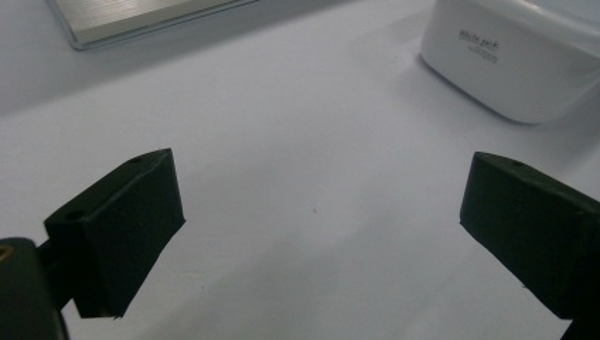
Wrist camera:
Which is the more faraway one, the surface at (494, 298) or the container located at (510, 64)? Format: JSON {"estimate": "container located at (510, 64)"}
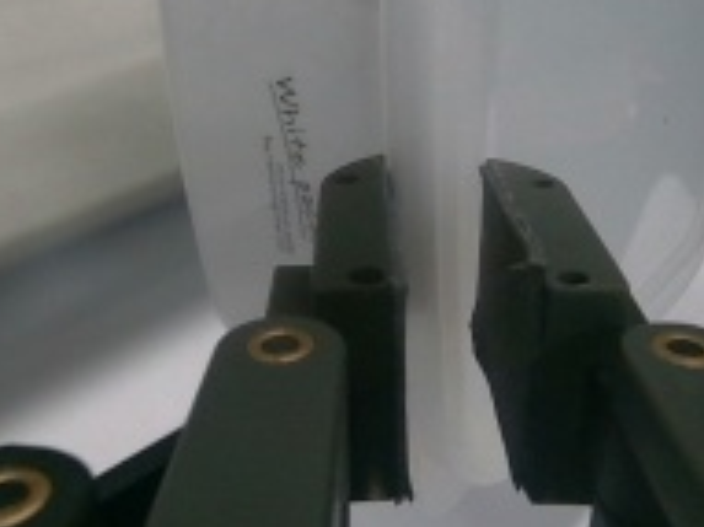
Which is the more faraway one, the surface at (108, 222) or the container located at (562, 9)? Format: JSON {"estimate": "surface at (108, 222)"}
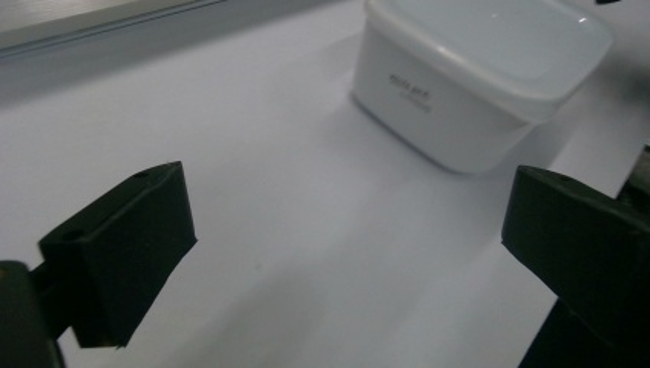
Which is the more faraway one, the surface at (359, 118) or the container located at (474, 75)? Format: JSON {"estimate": "surface at (359, 118)"}
